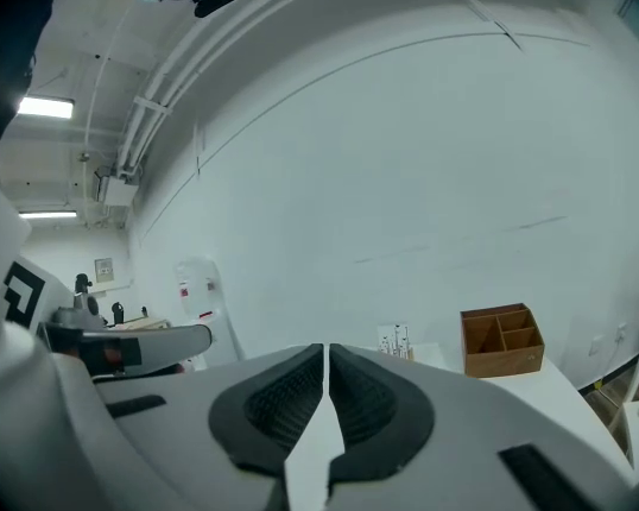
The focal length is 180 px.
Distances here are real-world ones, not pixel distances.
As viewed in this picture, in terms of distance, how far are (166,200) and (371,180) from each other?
2362 millimetres

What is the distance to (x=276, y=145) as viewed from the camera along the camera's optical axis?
955mm

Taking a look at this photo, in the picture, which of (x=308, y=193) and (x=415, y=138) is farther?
(x=308, y=193)

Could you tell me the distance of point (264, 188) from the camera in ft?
3.332

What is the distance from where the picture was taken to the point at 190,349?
0.390 feet

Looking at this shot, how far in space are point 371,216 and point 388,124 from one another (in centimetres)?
43.9

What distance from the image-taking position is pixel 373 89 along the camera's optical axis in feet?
2.198

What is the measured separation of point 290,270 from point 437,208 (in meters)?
0.769

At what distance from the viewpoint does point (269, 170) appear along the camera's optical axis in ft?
3.244

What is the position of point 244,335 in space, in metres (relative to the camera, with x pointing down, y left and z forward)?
(0.601, 0.568, 1.235)

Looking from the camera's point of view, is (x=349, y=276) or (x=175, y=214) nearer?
(x=349, y=276)

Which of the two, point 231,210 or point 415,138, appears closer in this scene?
point 415,138

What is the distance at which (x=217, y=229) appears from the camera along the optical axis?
4.142 ft

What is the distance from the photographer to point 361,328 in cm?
81.0

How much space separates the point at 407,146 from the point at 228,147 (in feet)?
4.043

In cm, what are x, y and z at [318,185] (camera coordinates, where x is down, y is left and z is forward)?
(-34.3, 0.4, 85.2)

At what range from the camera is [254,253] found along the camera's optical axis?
1093 mm

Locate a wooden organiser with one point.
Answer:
(501, 339)
